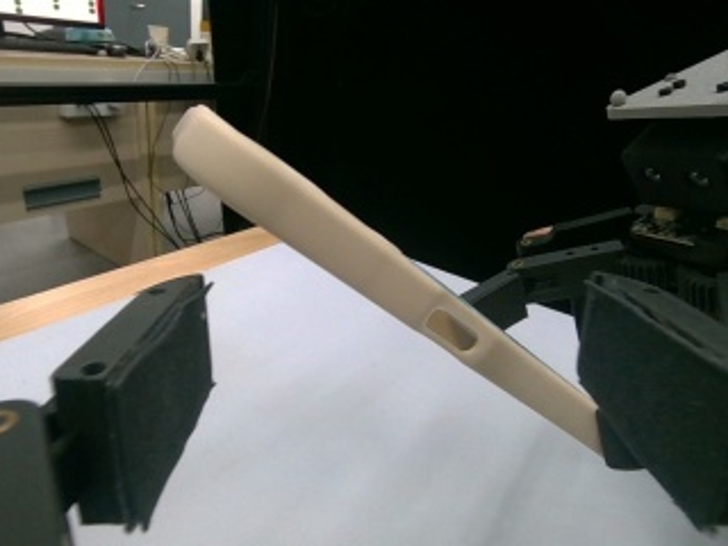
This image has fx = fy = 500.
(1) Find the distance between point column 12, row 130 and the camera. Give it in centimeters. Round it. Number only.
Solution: 122
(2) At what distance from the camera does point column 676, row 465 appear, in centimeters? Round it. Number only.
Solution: 7
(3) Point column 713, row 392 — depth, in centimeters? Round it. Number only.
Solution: 7
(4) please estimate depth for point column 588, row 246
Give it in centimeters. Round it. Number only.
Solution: 23
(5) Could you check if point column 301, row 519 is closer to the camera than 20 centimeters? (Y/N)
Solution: N
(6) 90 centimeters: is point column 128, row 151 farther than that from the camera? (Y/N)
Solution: Y
